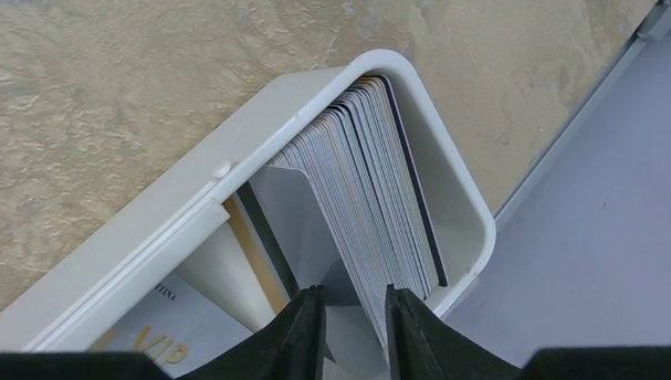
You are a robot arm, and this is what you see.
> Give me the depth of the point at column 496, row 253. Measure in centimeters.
Approximately 32 cm
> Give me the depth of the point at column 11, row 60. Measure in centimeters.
Approximately 15 cm
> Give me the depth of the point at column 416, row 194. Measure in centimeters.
Approximately 16 cm
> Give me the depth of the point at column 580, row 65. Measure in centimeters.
Approximately 28 cm
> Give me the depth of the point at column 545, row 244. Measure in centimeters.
Approximately 30 cm
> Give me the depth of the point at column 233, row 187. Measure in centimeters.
Approximately 12 cm
